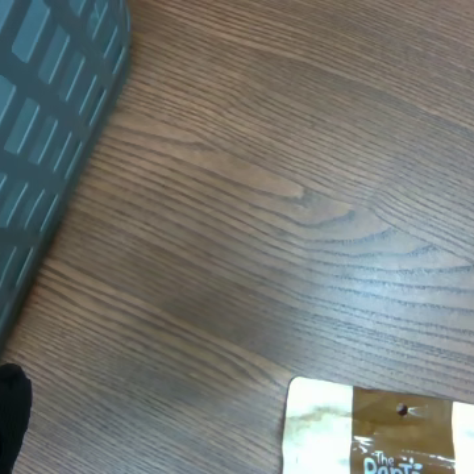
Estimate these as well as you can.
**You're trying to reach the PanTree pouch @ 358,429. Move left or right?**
Right.

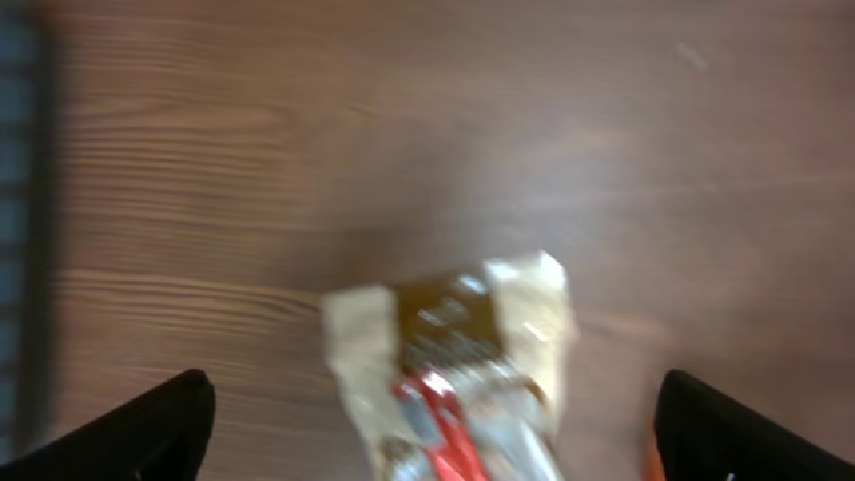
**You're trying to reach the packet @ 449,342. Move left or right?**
Right.

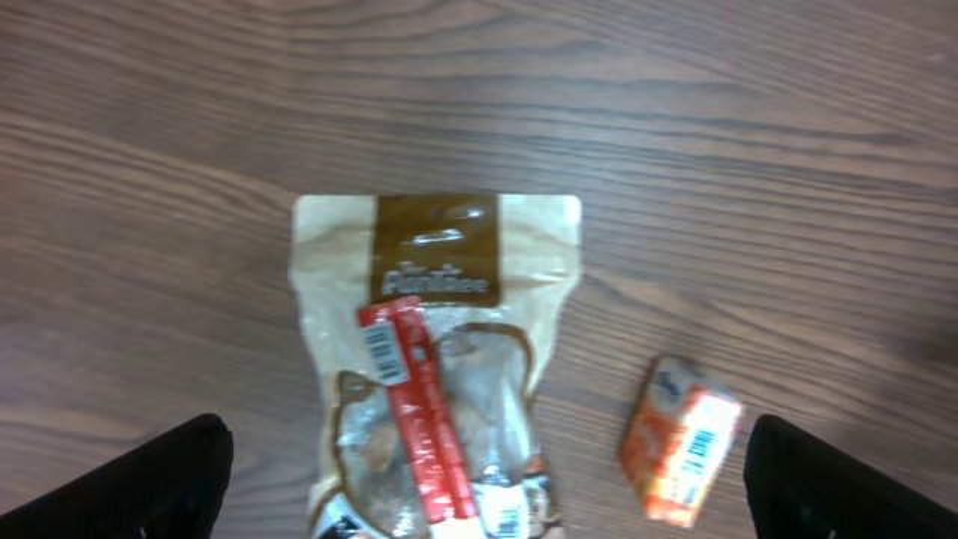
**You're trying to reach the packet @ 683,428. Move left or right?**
Right.

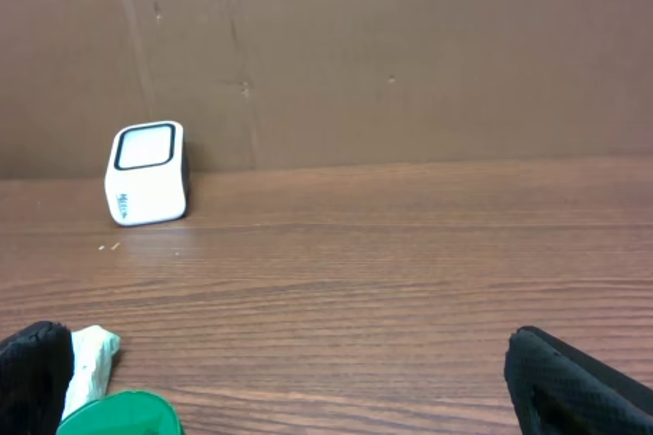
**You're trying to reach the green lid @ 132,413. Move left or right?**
Left.

